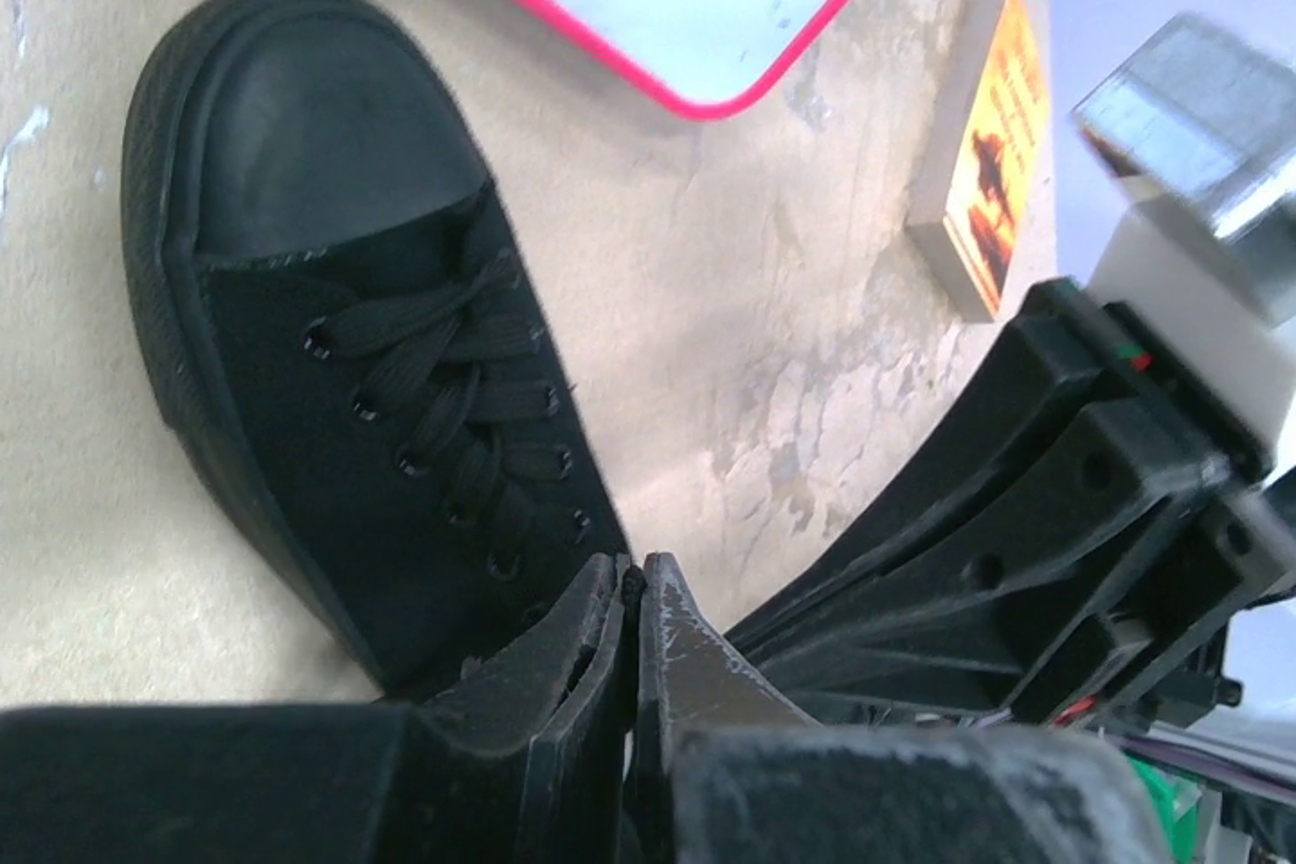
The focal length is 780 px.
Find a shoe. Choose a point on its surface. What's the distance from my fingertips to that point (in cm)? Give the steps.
Where the fingertips would meet: at (637, 570), depth ≈ 14.8 cm
Shoe: at (355, 373), depth ≈ 16.8 cm
Ahead = object depth - fingertip depth = 16.8 - 14.8 = 2.0 cm
Right of the fingertips ≈ -6.3 cm
Down from the fingertips ≈ -3.9 cm
Straight-line distance = √(ahead² + right² + down²) = √(2.0² + (-6.3)² + (-3.9)²) = 7.7 cm
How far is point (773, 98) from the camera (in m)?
0.333
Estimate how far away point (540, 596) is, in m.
0.194
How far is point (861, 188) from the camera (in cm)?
39.1
